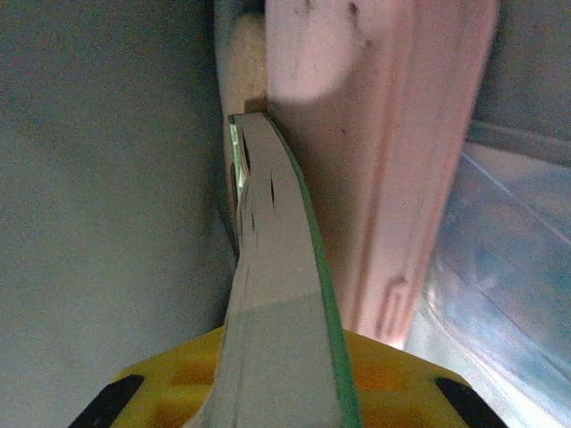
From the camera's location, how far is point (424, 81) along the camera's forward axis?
81 millimetres

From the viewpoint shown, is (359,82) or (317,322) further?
(359,82)

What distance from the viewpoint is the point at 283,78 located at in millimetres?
119

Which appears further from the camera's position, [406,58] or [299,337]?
[406,58]

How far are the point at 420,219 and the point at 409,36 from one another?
0.05m

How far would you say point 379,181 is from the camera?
9.2 cm

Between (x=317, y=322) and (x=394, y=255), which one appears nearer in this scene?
(x=317, y=322)

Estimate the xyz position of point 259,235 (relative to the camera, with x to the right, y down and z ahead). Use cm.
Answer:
(-0.5, 0.5, 7.7)

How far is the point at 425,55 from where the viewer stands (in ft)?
0.26

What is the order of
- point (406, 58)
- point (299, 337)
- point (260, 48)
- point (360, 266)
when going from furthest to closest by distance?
point (260, 48) → point (360, 266) → point (406, 58) → point (299, 337)

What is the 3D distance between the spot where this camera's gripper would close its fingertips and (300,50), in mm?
85

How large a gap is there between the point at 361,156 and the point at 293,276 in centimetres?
4.1

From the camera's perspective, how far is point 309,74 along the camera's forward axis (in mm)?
105

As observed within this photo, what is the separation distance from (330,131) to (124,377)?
7.8cm

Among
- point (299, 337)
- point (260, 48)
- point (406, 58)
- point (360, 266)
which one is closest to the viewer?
point (299, 337)

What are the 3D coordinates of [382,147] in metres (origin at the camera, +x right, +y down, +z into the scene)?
(0.025, -0.016, 0.088)

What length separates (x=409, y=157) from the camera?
9.0 cm

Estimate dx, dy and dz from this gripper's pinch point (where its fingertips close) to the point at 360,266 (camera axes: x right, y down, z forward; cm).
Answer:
(2.2, -1.8, 1.3)

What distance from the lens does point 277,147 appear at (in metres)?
0.11

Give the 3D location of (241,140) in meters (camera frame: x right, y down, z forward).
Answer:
(-0.013, -0.023, 0.113)

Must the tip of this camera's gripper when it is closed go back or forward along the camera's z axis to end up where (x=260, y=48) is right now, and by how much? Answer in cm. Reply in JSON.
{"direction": "forward", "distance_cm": 4.5}

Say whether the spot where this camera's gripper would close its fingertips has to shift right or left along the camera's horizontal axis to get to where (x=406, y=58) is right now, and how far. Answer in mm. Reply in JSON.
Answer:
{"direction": "right", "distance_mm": 26}

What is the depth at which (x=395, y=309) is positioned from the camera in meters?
0.12

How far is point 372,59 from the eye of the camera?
82mm

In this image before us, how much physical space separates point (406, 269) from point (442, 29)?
0.07m

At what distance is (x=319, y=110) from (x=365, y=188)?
0.092ft
